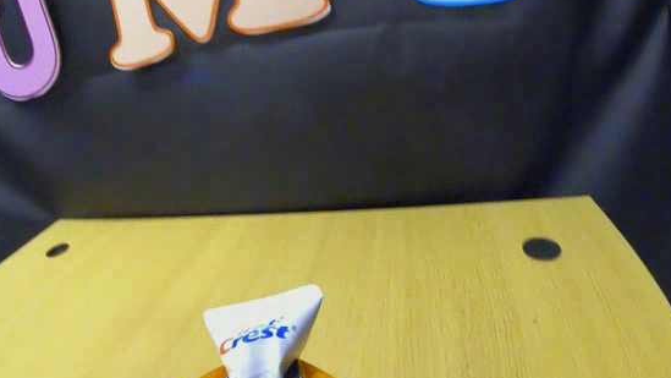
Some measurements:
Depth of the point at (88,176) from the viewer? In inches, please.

27.6

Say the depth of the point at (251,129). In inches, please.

25.3

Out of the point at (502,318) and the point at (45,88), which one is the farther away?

point at (45,88)

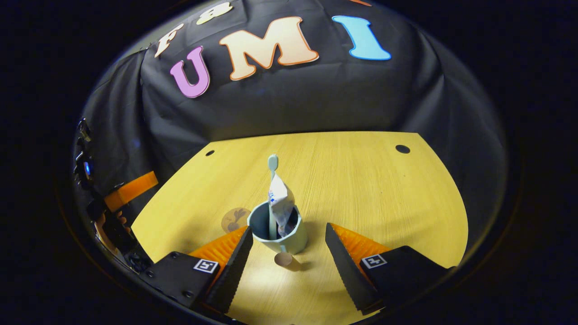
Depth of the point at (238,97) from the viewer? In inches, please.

23.1

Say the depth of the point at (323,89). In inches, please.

19.4

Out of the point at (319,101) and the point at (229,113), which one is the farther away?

point at (229,113)

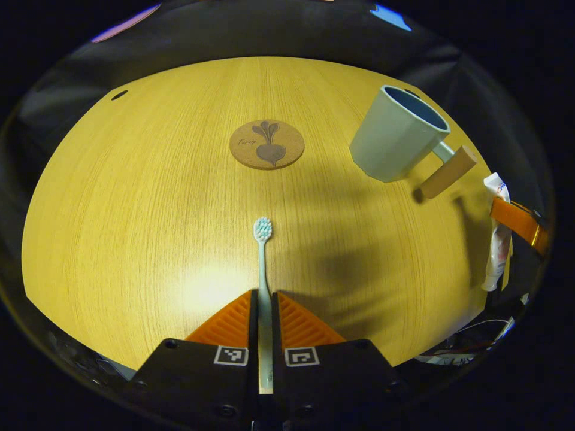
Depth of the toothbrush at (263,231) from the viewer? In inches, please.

6.0

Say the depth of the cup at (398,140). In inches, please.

5.4

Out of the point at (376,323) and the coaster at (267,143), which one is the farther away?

coaster at (267,143)

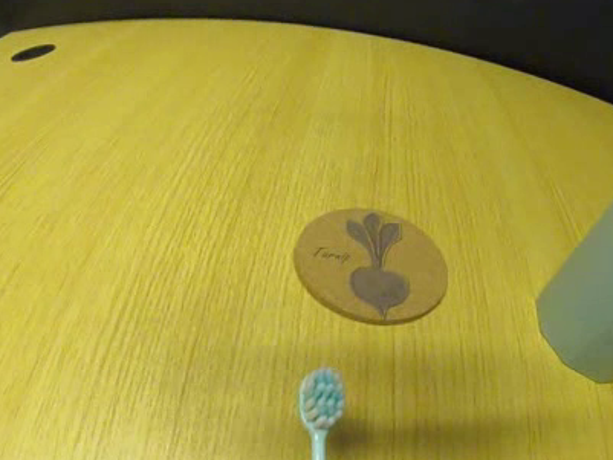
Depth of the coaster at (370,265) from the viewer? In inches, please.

9.7

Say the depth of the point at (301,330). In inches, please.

8.3

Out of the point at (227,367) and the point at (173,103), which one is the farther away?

point at (173,103)

